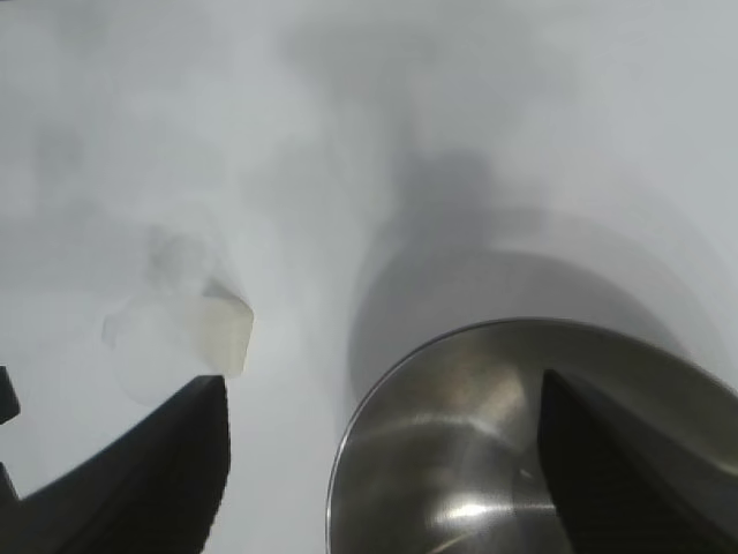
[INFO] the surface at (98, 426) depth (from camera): 490 millimeters
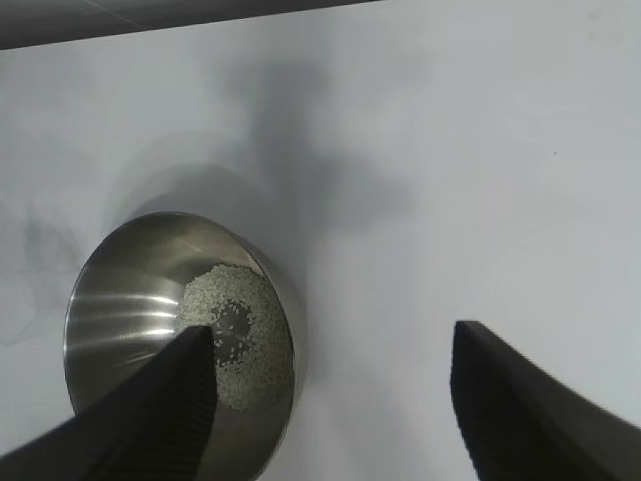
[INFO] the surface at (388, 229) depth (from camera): 425 millimeters
